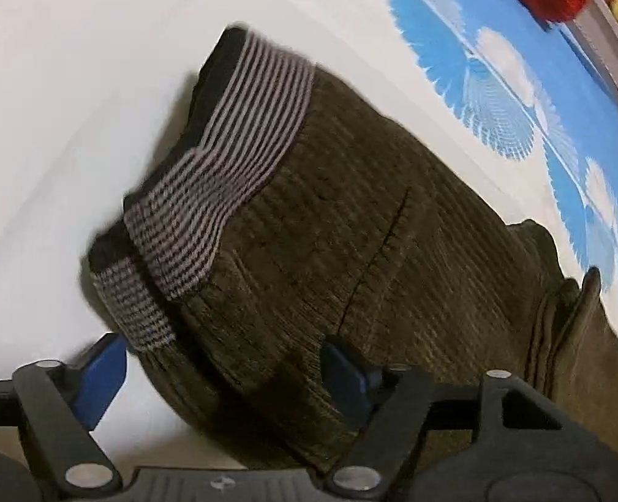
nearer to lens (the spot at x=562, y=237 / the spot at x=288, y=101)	the spot at x=288, y=101
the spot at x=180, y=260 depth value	148 millimetres
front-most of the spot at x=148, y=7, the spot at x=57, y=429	the spot at x=57, y=429
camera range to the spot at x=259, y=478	61 millimetres
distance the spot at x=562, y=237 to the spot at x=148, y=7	492 millimetres
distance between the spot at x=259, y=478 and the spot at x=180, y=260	99 millimetres
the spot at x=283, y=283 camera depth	179 millimetres
